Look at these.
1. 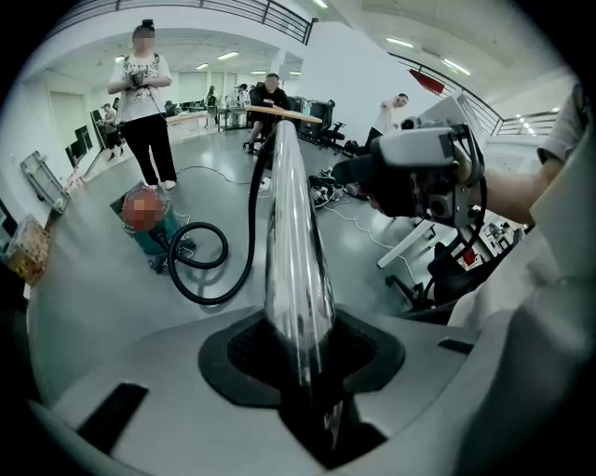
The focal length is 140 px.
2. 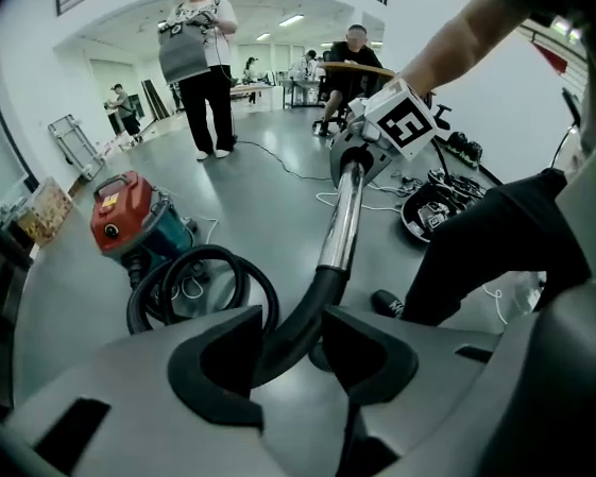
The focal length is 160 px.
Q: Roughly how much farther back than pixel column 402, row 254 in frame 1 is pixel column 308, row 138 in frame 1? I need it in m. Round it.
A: 1.8
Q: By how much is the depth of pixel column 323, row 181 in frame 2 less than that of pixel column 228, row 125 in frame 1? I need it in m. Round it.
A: 1.7
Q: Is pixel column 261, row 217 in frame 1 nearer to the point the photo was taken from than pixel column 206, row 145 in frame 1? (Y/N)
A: Y.
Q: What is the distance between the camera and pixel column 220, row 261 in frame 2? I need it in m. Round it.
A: 0.7
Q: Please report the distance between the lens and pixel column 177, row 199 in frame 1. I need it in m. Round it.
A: 1.1
